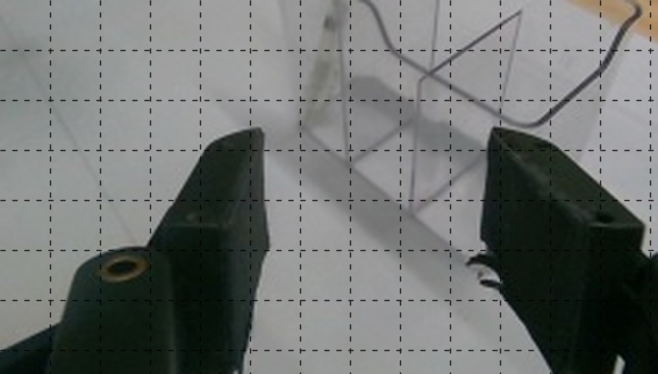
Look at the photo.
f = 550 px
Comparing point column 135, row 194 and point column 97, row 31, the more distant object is point column 97, row 31.
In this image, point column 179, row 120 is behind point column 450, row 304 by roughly 7.7 centimeters.
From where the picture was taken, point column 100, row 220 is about 26.1 centimeters away.
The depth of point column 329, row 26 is 21.1 centimeters.
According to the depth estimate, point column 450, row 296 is 22.5 centimeters from the camera.
